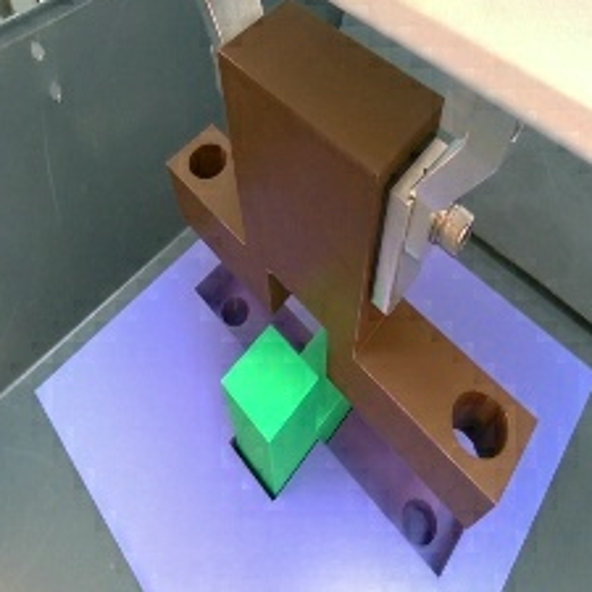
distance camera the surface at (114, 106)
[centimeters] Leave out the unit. 29.1
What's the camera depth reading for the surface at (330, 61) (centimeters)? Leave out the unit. 11.8
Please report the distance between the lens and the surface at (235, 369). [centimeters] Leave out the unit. 17.7
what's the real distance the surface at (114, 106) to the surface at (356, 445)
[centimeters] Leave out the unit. 23.9
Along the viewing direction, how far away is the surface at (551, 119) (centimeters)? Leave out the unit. 6.5
